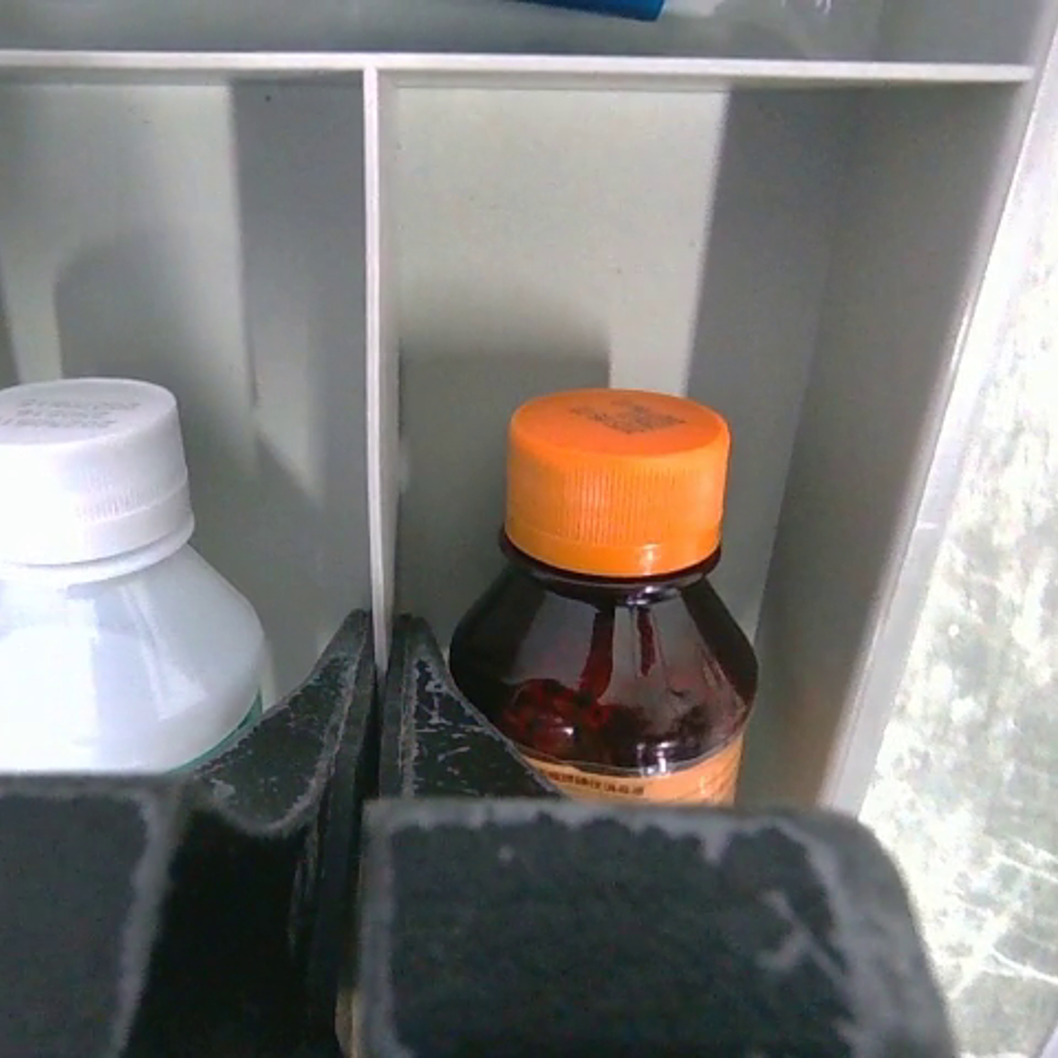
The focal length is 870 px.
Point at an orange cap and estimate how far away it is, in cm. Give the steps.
Location: (616, 474)
Endpoints: (507, 479), (723, 487)
Apparent span = sqrt((723 - 507)^2 + (487 - 479)^2) = 216 px
Actual span: about 2.6 cm
Depth = focal length * actual span / apparent span = 870 * 2.6 / 216 = 10.5 cm
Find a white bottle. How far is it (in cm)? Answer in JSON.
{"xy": [106, 651], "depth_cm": 10.6}
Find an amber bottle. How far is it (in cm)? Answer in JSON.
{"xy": [600, 651], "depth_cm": 11.0}
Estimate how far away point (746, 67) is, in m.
0.089
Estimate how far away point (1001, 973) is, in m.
0.376
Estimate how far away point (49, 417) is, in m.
0.104
